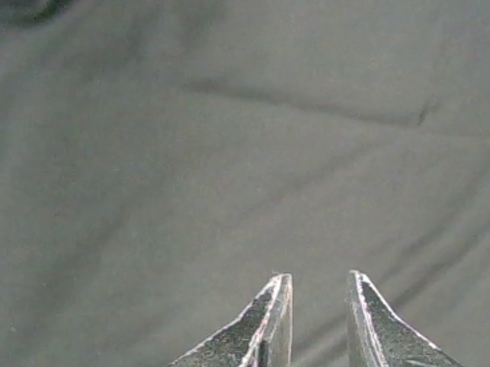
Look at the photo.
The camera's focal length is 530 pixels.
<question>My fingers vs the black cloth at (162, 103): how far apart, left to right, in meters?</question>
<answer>0.077 m left.</answer>
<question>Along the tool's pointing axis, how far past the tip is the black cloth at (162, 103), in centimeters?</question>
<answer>12.7 cm.</answer>
